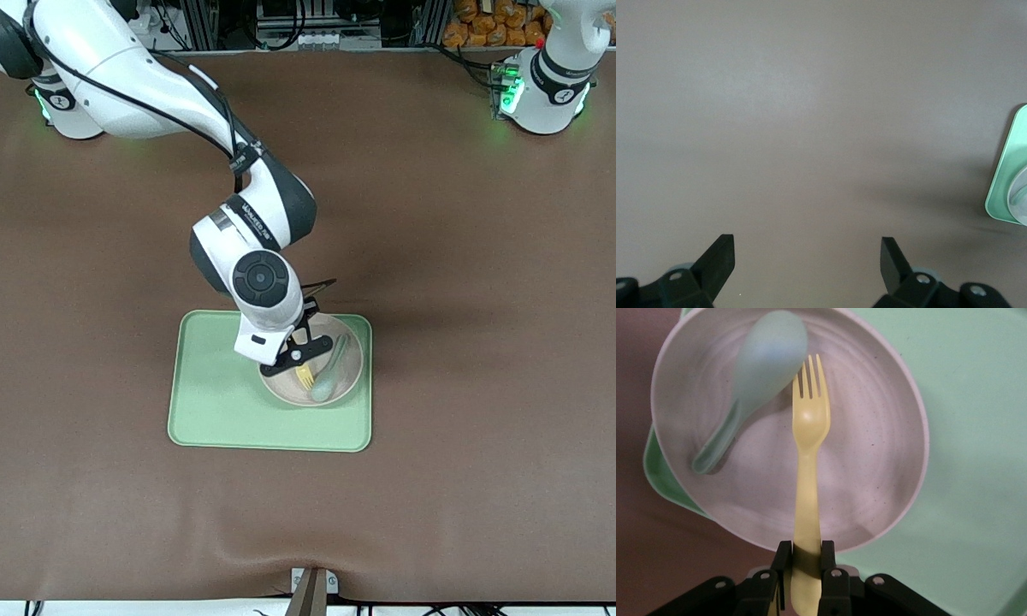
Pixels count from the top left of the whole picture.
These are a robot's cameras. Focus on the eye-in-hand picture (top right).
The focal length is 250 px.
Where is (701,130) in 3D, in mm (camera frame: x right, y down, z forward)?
(-290, -62, 587)

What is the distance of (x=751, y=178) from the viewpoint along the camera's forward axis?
0.597 meters

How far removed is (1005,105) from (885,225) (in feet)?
1.222

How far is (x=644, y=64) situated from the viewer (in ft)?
1.874

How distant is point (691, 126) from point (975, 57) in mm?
654

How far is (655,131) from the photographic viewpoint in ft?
1.950

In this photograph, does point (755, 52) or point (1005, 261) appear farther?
point (1005, 261)

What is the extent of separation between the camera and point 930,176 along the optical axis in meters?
0.569

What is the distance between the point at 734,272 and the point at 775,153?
33.3 cm

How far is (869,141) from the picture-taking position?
1.855 ft

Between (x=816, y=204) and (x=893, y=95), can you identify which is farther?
(x=816, y=204)

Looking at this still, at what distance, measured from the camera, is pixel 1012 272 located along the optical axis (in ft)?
1.935

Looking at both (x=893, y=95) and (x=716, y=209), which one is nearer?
(x=893, y=95)

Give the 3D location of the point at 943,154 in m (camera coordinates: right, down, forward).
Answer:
(0.270, -0.004, 0.559)

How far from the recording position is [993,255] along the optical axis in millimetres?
587

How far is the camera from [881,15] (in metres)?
0.523

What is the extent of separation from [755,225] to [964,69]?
1.960 feet

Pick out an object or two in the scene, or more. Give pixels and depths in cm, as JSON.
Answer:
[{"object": "tray", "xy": [1006, 179], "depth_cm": 55.0}]
